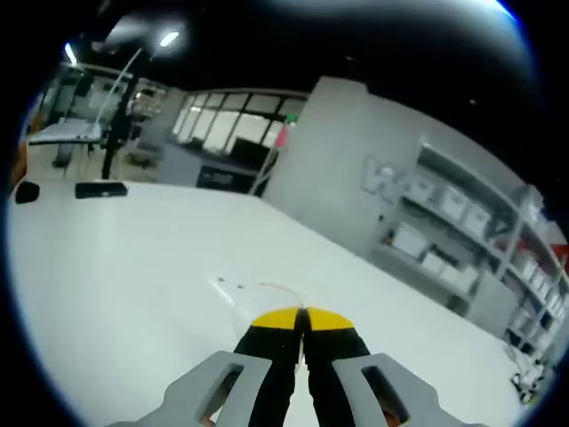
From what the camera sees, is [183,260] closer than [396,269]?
Yes

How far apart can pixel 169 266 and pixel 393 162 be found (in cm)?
249.5

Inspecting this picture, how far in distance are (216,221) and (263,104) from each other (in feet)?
12.837

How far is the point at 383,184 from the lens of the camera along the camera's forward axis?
2.185 meters

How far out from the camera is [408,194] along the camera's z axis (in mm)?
1638

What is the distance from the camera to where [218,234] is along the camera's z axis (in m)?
0.427

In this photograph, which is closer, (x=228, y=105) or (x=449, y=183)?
(x=449, y=183)

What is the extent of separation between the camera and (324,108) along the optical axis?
233.5 cm

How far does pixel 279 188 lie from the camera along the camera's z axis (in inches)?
104.00

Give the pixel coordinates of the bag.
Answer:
(253, 289)

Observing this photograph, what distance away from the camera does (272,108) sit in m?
3.378

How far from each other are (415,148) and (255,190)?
7.576 feet

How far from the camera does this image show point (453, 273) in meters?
1.441

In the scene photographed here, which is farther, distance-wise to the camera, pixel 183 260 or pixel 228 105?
pixel 228 105

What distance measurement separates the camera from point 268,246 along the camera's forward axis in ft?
1.618

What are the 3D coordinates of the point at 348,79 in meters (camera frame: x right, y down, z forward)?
(0.763, -2.109, 2.157)

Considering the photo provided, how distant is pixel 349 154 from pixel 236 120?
2888 millimetres

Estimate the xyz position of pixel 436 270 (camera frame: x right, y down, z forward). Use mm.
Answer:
(1487, 531, 1567)
